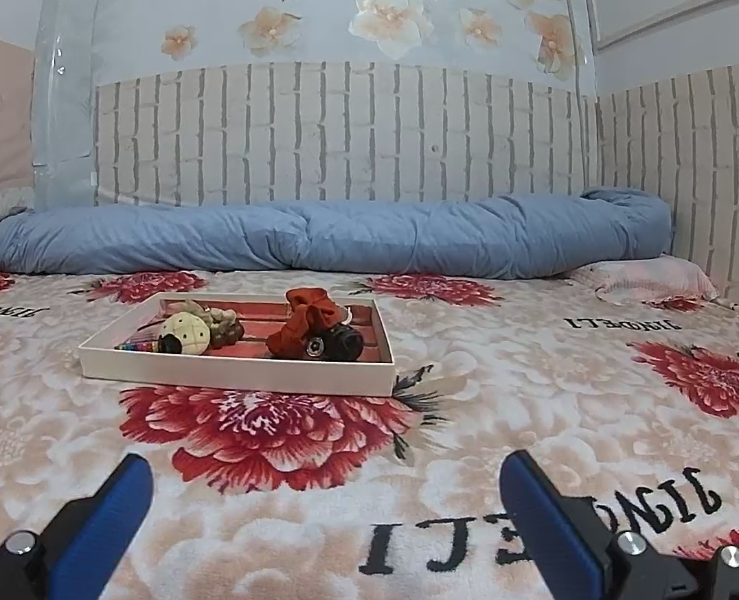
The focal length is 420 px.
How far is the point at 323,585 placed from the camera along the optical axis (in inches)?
6.90

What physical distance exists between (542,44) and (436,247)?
1016 mm

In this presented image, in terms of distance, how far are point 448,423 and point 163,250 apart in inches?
31.78

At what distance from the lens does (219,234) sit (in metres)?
0.92

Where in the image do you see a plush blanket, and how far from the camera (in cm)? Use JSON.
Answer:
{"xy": [529, 401], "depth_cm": 38.3}

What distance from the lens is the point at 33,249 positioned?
862mm

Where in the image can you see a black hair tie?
[338, 344]

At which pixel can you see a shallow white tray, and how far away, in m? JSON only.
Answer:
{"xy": [234, 375], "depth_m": 0.380}

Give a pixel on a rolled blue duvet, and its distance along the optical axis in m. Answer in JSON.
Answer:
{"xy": [323, 240], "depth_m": 0.944}

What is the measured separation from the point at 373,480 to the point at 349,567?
8.6 cm

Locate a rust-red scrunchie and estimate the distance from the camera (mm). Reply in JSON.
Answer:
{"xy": [308, 319], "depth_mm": 438}

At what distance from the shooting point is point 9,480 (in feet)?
0.66

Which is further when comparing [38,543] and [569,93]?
[569,93]

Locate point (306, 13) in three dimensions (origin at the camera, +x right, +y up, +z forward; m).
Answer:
(-0.182, 0.975, 1.183)

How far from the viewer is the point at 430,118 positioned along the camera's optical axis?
1313 millimetres

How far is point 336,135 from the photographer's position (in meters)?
1.30

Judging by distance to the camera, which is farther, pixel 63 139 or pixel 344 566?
pixel 63 139

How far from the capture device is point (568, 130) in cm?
135.2

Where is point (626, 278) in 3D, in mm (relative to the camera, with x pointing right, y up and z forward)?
(612, 61, 873)

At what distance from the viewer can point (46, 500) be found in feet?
0.64

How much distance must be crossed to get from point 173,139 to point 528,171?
4.015 feet

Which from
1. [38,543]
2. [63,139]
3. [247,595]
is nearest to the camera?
[38,543]
